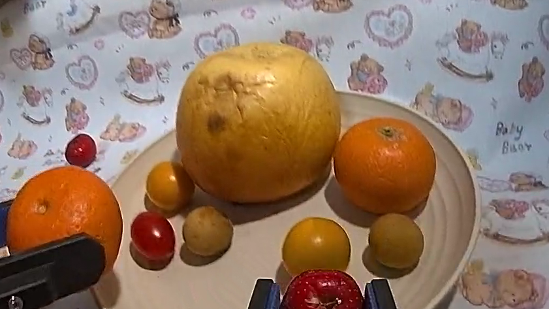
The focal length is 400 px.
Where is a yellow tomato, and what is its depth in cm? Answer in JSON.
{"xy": [316, 245], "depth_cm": 15.5}
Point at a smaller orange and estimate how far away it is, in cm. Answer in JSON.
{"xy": [384, 165], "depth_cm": 17.6}
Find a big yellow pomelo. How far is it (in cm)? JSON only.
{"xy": [258, 121], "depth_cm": 17.0}
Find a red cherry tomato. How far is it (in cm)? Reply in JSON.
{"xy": [153, 235], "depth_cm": 17.9}
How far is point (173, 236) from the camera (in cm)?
18.4
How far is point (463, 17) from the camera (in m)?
0.256
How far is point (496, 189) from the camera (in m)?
0.242
